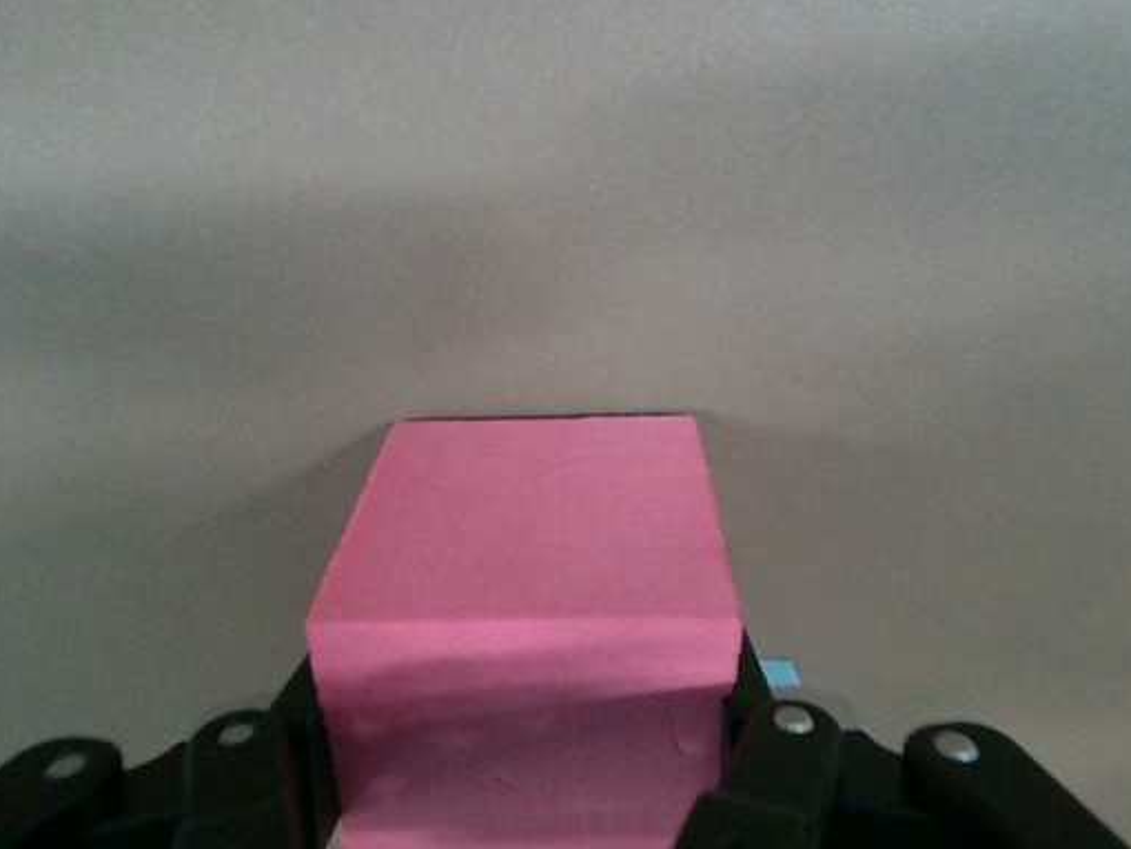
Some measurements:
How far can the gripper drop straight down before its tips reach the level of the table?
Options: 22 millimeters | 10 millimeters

22 millimeters

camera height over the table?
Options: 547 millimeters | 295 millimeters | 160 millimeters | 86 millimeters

160 millimeters

